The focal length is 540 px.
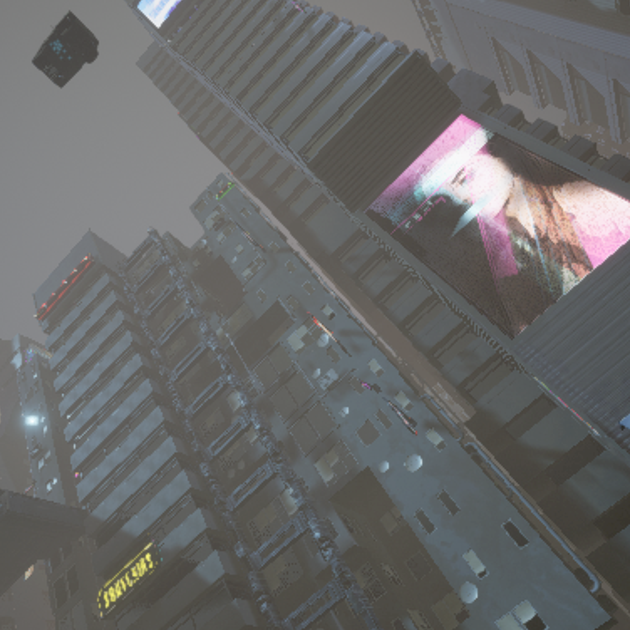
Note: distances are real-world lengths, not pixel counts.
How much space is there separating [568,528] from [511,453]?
14.2ft

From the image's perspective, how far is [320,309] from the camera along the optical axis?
36370mm

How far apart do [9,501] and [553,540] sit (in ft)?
113

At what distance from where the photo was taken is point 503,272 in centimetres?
5092

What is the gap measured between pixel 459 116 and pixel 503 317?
19.1 meters

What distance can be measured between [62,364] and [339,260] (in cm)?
2610

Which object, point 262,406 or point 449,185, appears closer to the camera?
point 262,406

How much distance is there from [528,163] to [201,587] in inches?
1217

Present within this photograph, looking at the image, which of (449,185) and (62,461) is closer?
(62,461)

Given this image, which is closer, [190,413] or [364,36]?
[190,413]

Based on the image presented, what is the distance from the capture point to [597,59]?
187ft

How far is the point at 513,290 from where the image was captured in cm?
4944

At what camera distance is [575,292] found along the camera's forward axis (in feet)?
85.1

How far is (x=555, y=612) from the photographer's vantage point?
20.9 metres

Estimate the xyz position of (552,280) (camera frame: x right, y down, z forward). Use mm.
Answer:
(20438, -2565, 48499)

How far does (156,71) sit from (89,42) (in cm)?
5045

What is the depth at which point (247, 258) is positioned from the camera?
4333 cm

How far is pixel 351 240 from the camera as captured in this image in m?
40.7

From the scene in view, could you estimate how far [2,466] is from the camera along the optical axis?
55465 millimetres

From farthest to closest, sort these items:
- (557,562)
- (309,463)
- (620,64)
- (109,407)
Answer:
(620,64) → (109,407) → (309,463) → (557,562)

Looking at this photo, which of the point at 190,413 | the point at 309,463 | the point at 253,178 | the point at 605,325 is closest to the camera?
the point at 605,325

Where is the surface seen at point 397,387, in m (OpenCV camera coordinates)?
(4.60, 4.28, 30.15)

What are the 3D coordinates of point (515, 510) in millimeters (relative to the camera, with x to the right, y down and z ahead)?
(9044, 8949, 23683)
